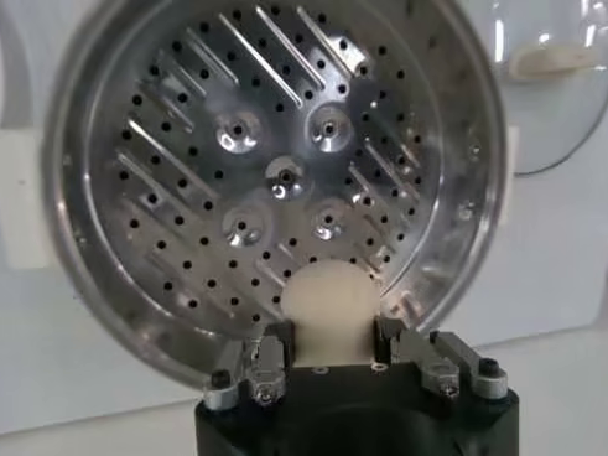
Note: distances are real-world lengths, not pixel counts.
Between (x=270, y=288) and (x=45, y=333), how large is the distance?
0.284 metres

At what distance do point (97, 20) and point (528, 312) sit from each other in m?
0.668

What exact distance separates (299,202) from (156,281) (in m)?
0.127

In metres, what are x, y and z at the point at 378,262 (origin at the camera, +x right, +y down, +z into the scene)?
(0.066, 0.030, 0.362)

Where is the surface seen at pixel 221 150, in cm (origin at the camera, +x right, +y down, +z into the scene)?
(-6.1, -5.7, 30.5)

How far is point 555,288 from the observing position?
0.635m

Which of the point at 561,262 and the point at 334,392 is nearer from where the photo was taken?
the point at 334,392

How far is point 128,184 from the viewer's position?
0.295m

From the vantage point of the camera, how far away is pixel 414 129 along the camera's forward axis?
0.339 metres

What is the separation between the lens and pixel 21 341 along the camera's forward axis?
44.3 centimetres

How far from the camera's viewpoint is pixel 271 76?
0.303 meters

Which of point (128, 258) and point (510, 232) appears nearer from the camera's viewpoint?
point (128, 258)

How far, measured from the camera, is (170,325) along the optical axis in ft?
1.002

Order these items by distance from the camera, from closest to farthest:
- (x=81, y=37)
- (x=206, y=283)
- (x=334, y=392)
(x=334, y=392)
(x=81, y=37)
(x=206, y=283)

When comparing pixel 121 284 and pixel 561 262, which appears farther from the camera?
pixel 561 262

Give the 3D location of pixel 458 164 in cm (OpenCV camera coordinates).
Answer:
(12.6, -5.2, 33.0)

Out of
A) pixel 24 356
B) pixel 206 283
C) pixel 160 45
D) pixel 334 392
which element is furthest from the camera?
pixel 24 356

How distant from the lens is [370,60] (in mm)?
315

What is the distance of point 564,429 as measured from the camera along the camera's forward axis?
45.2 centimetres

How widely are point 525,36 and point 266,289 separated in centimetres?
45.3

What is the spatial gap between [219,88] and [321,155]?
9.0cm

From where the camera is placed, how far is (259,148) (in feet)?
1.024

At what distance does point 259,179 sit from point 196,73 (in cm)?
8.6
